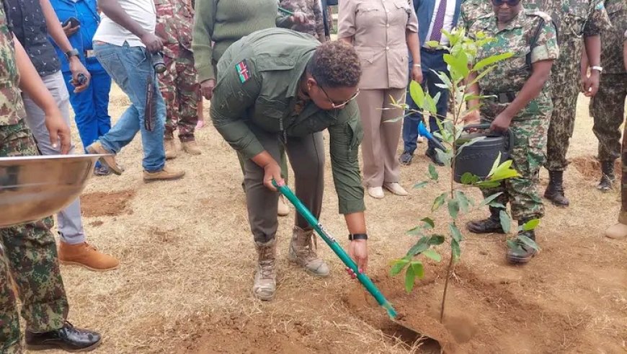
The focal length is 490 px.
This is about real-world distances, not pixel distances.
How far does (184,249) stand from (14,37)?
1.67 m

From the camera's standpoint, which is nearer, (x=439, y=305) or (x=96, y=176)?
(x=439, y=305)

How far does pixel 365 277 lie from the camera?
229cm

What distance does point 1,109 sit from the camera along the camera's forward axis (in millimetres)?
1728

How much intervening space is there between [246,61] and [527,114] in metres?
1.81

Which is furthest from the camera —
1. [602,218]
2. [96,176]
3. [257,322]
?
[96,176]

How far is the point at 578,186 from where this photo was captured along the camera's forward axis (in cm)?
434

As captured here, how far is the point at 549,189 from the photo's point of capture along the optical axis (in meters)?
4.06

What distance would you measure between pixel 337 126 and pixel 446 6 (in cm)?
292

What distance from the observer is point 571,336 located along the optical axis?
2.45 meters

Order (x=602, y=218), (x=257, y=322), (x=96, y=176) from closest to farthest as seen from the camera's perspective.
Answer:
(x=257, y=322) < (x=602, y=218) < (x=96, y=176)

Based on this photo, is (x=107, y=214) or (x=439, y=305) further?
(x=107, y=214)

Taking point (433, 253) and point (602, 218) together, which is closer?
point (433, 253)

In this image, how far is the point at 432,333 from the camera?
7.88 ft

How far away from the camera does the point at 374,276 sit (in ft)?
9.62

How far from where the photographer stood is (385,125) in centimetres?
411

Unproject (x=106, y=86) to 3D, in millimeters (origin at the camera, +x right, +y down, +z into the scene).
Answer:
(-1859, -815, 4414)

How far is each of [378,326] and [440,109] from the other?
2.99 m

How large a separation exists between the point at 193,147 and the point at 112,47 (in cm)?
154

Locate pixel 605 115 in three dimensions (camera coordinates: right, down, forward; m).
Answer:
(2.40, -0.50, 4.04)

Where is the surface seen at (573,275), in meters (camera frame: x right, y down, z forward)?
(1.58, 0.60, 3.00)

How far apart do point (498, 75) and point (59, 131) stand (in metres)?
2.43

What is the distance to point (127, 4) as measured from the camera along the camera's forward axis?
12.3 feet
